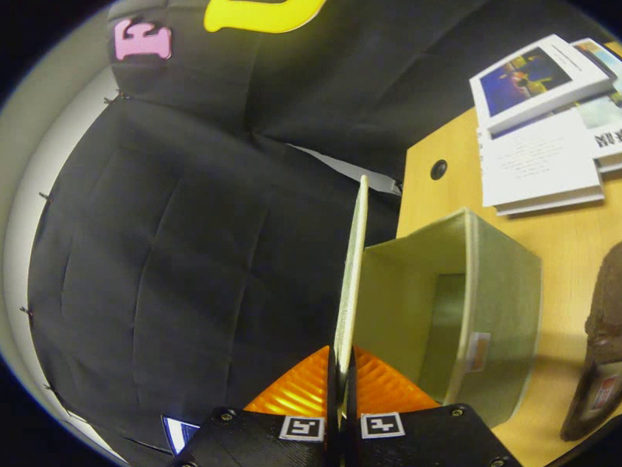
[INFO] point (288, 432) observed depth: 0.054 meters
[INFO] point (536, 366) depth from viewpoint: 0.173 meters
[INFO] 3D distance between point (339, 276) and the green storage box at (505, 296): 0.762 meters
